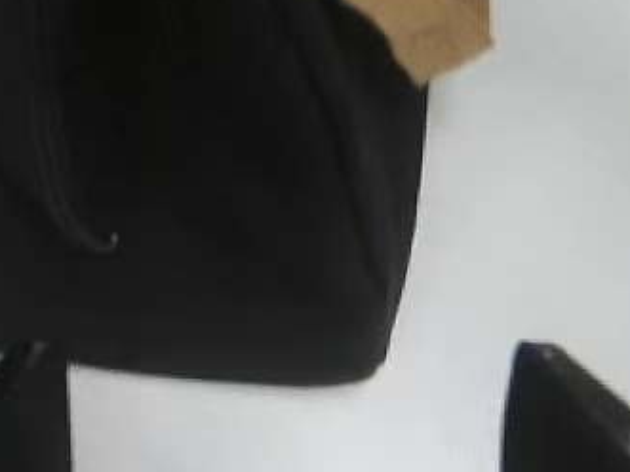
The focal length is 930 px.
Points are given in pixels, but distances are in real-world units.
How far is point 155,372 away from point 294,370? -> Looks like 4.1 cm.
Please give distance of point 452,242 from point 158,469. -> approx 11.0 cm
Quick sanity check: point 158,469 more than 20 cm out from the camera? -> Yes
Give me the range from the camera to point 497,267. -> 29.0 cm or so.
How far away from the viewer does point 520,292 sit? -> The camera is 28.8 cm from point 520,292.
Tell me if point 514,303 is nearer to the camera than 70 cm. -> Yes
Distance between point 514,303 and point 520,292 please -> Estimated: 0.4 cm.
